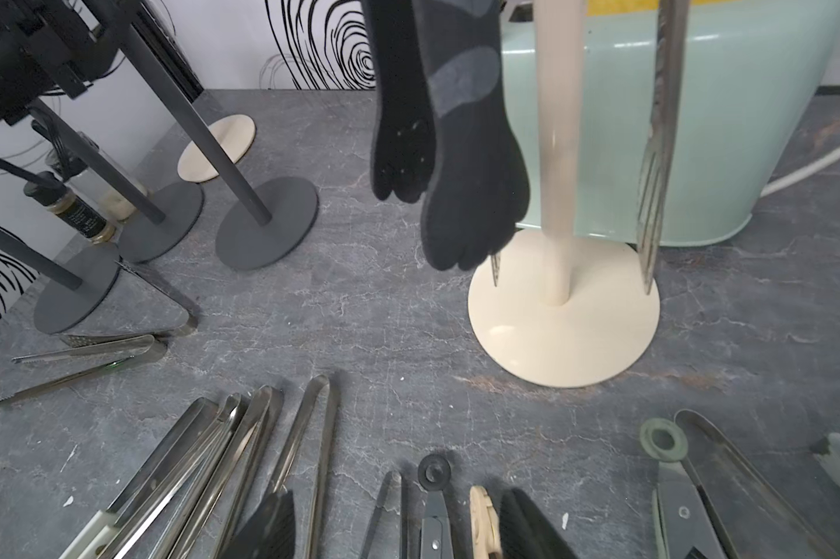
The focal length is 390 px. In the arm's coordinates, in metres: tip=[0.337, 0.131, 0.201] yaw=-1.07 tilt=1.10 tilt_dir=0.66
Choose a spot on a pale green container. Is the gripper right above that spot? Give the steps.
Pale green container: at (762, 42)
Where the gripper would land: (486, 553)
Offset right in the image ≈ 0.167 m
Offset up in the image ≈ 0.181 m
Image right, in the arm's axes = (cos(yaw), sin(yaw)) = (cos(-1.07), sin(-1.07)) = (0.480, -0.877)
Image up, in the arm's axes = (-sin(yaw), cos(yaw)) = (0.877, 0.480)
Move = offset right · image right + offset up · image up = 0.167 · (0.480, -0.877) + 0.181 · (0.877, 0.480) = (0.239, -0.060) m
New position = tip + move = (0.337, 0.131) + (0.239, -0.060) = (0.576, 0.071) m
Length of the move = √(0.239² + (-0.060)²) = 0.246 m
Lined up (within 0.02 m)? 0.246 ≥ 0.02, so no
